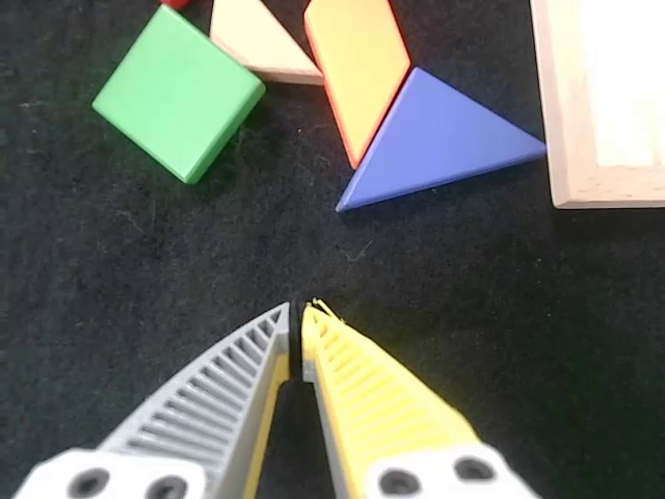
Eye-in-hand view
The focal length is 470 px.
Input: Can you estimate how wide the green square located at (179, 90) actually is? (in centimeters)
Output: 3.6
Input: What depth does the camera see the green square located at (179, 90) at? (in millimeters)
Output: 128
